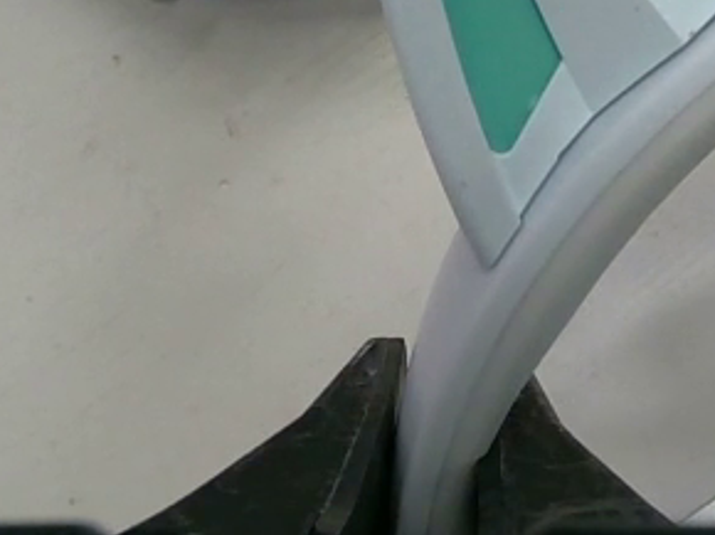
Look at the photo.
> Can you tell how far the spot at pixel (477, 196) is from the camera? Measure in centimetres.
8.8
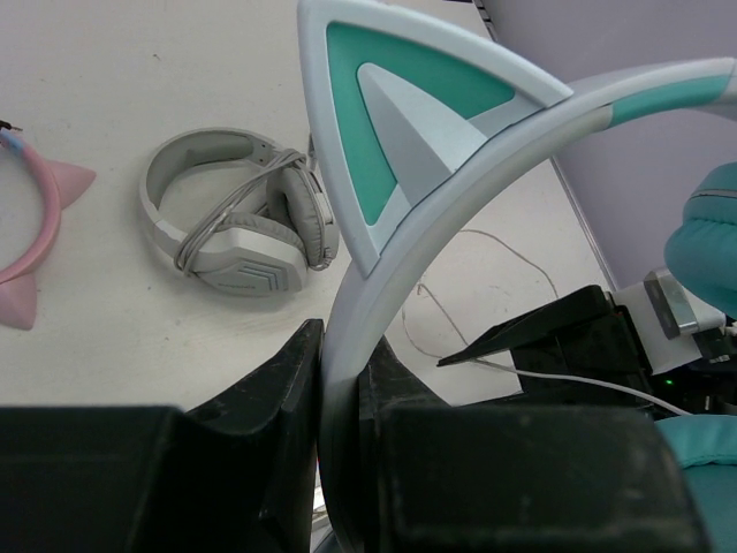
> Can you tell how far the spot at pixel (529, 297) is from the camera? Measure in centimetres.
66.1
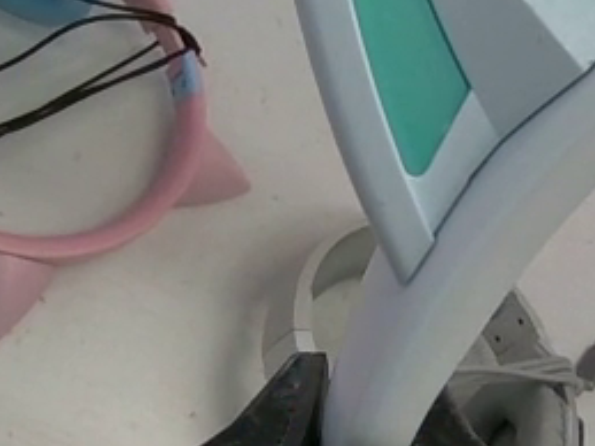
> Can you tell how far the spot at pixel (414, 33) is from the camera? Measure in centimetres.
8.5
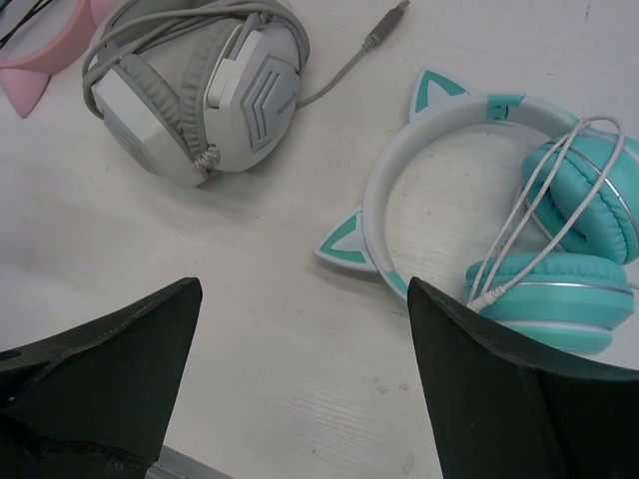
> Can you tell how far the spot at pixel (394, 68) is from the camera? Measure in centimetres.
33.6
